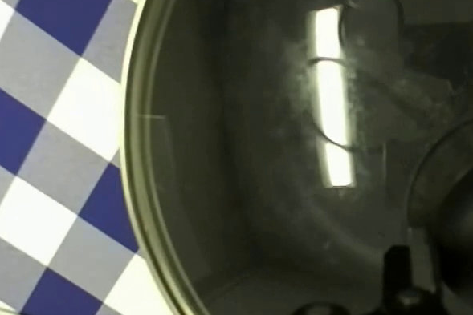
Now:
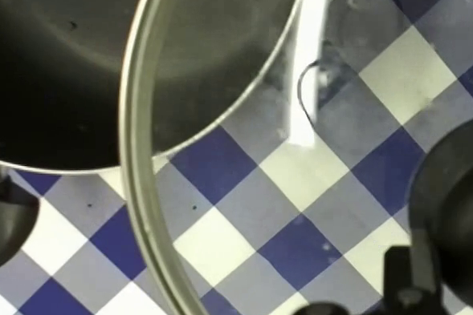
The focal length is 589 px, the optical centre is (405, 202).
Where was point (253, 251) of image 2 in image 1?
out of view
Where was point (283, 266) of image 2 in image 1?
out of view
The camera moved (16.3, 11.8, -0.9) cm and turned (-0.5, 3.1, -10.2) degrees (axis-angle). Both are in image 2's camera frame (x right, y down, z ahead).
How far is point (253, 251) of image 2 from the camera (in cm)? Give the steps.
Match in image 1: out of view, so can't triangulate
Depth by eye ≈ 39.5 cm
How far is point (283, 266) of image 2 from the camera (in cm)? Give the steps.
Match in image 1: out of view, so can't triangulate
Depth by eye ≈ 39.7 cm
